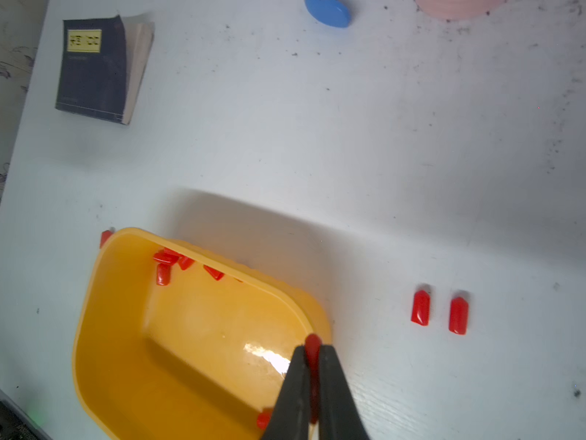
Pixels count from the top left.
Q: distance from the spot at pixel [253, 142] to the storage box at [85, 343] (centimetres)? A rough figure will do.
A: 25cm
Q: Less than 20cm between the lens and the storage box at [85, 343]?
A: No.
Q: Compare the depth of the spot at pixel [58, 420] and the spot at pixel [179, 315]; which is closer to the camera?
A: The spot at pixel [179, 315] sits closer.
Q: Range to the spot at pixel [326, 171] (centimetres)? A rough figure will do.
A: 24cm or so.
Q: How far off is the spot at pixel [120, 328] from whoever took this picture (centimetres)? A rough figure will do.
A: 28cm from the camera.
